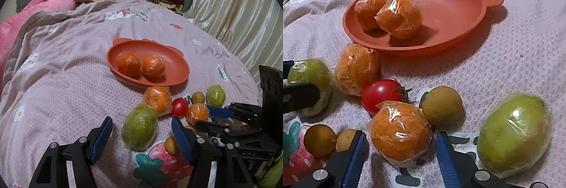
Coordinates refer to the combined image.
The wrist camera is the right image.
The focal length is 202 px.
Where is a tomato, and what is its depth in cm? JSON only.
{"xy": [381, 94], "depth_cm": 14.2}
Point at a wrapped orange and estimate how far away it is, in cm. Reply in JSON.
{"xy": [399, 133], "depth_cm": 11.2}
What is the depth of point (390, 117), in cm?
11.7
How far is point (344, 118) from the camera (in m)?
0.161
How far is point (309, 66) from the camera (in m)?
0.156
